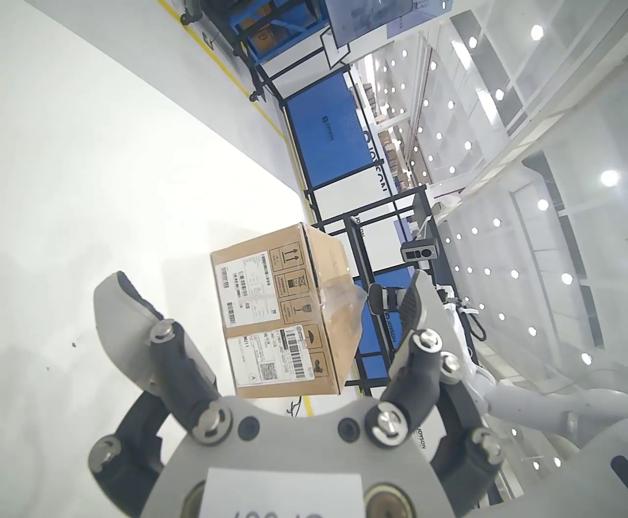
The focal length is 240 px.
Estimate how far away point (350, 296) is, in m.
0.49
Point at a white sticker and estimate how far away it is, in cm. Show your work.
Position in the image: (247, 292)
Edges: (240, 258), (253, 323)
Size in pixels = √((253 − 240)² + (323 − 258)²) = 66 px
Actual size ≈ 9.9 cm
Depth = focal length × actual size / size in pixels = 240 × 9.9 / 66 = 36.0 cm
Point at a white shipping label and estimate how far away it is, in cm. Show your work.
Position in the image: (271, 356)
Edges: (265, 332), (275, 384)
Size in pixels = √((275 − 265)² + (384 − 332)²) = 53 px
Actual size ≈ 7.5 cm
Depth = focal length × actual size / size in pixels = 240 × 7.5 / 53 = 34.0 cm
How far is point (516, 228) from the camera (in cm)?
459.4
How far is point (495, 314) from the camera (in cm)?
548.4
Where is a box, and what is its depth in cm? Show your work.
Position in the image: (291, 301)
Edges: (281, 230), (308, 394)
Size in pixels = √((308 − 281)² + (394 − 230)²) = 166 px
Actual size ≈ 22.9 cm
Depth = focal length × actual size / size in pixels = 240 × 22.9 / 166 = 33.1 cm
